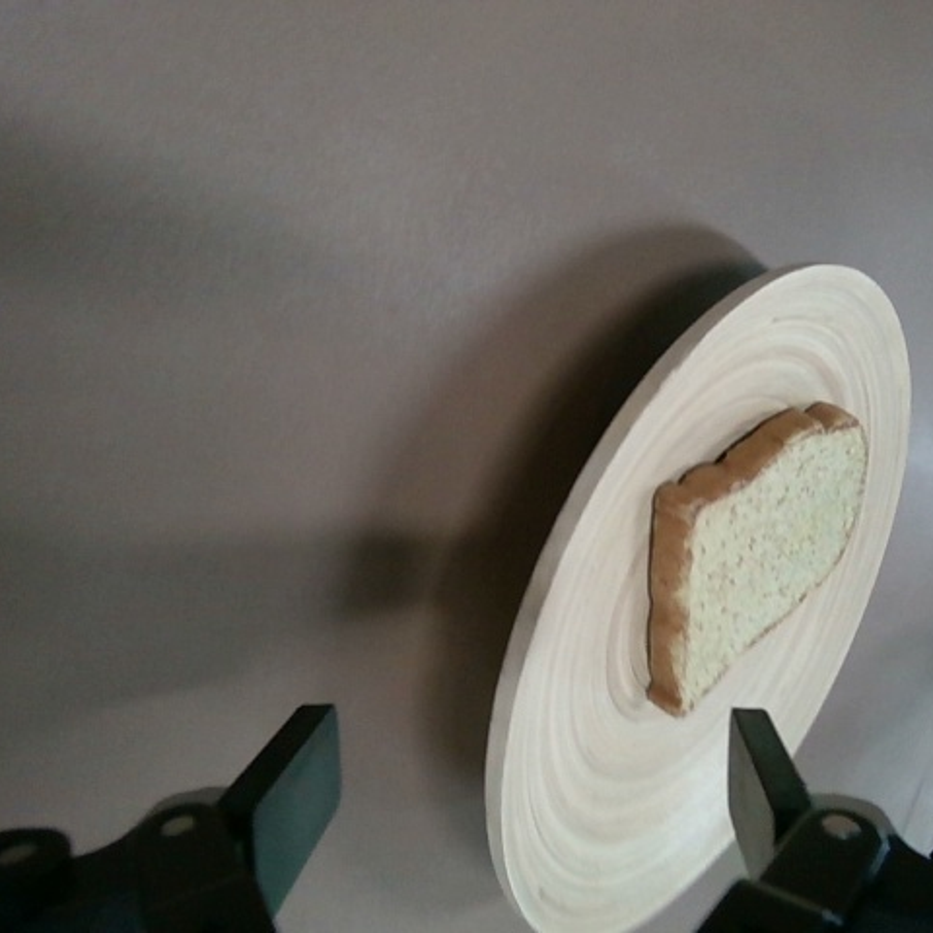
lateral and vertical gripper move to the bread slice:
8.5 cm to the right and 2.4 cm up.
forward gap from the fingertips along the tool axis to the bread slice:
16.6 cm.
